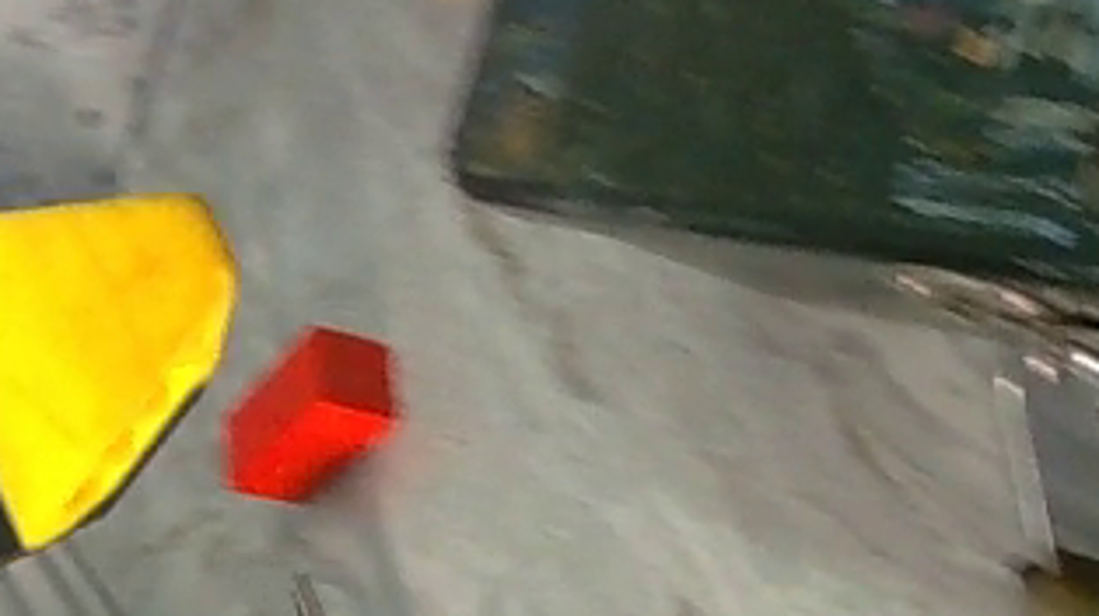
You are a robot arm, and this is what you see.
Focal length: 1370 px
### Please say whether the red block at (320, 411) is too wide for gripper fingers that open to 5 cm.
No.

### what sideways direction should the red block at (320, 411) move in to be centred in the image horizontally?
Right.

